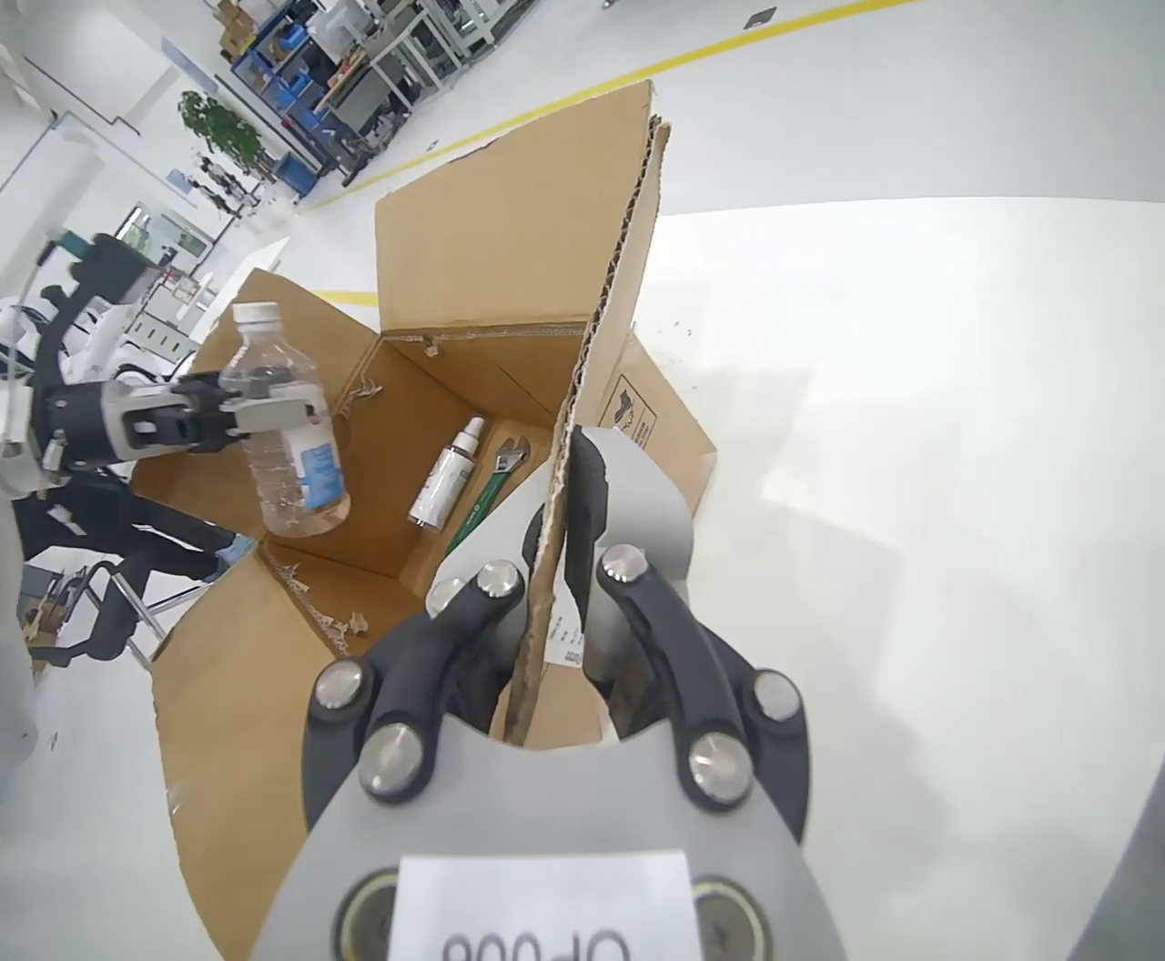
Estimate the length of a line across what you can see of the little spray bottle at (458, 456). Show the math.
True span ~ 12.1 cm
Opposite edges: (422, 526), (479, 416)
Span in pixels = sqrt((479 - 422)**2 + (526 - 416)**2) = 124 px
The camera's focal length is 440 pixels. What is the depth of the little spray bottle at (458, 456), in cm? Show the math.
Depth = focal length * true span / span in pixels = 440 * 12.1 / 124 = 42.9 cm
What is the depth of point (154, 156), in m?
4.851
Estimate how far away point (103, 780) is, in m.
2.150
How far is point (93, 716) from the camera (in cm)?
255.0
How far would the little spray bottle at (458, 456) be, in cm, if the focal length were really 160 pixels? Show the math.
Depth = focal length * true span / span in pixels = 160 * 12.1 / 124 = 15.6 cm
